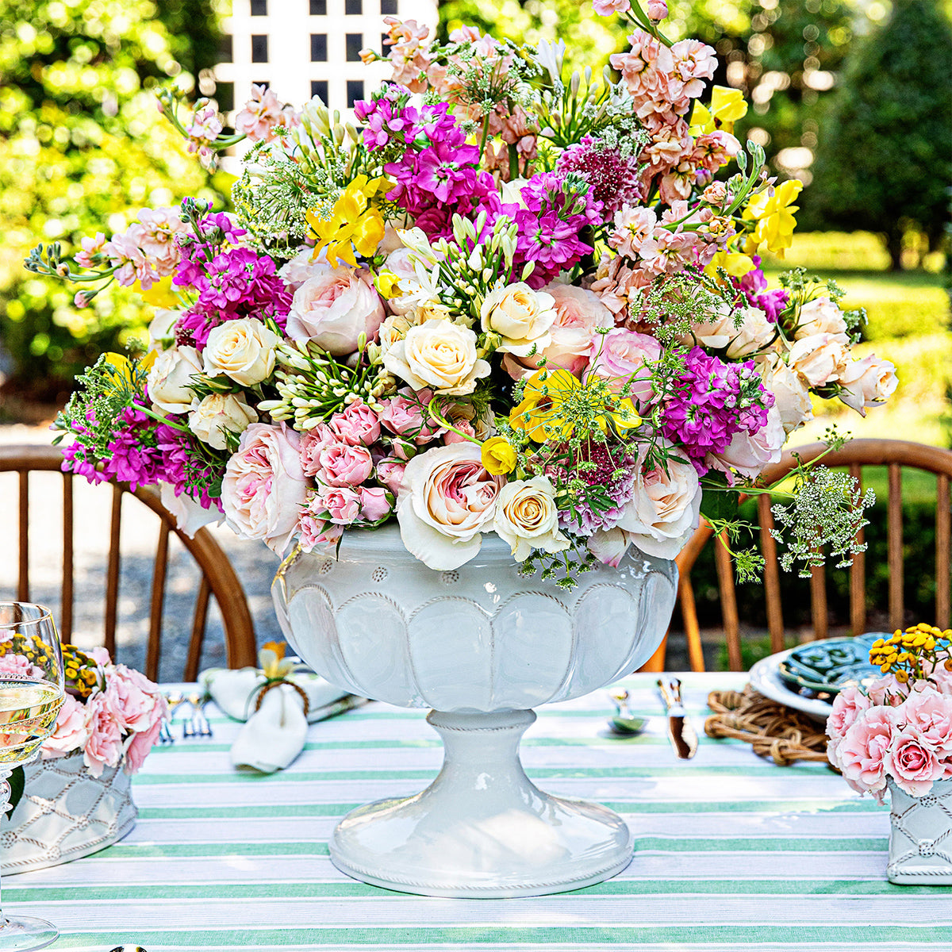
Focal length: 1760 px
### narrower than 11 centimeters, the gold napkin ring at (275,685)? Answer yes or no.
Yes.

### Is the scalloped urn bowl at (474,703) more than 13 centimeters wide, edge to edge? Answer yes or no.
Yes.

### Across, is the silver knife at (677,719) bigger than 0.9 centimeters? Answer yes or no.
Yes.

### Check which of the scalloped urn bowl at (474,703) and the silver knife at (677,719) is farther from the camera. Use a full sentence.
Of the scalloped urn bowl at (474,703) and the silver knife at (677,719), the one farther from the camera is the silver knife.

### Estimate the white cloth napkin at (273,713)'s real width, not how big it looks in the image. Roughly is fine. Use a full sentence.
The true width of the white cloth napkin at (273,713) is 12 centimeters.

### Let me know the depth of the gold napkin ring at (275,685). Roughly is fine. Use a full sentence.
The gold napkin ring at (275,685) sits 185 centimeters from the camera.

